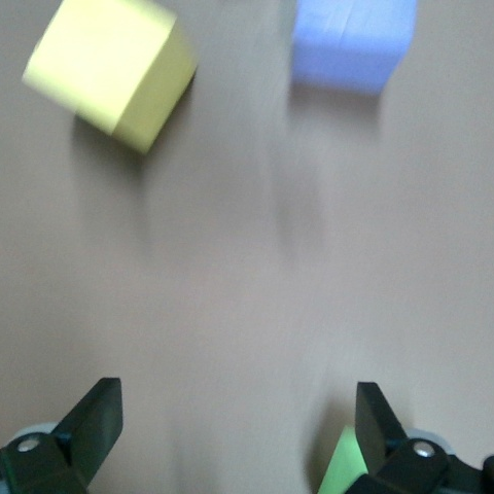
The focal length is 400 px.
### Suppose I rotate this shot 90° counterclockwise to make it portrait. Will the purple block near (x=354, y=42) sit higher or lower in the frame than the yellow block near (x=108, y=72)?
Higher

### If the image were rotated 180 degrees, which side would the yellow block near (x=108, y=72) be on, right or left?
Right

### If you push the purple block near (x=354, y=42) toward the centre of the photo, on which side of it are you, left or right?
Right

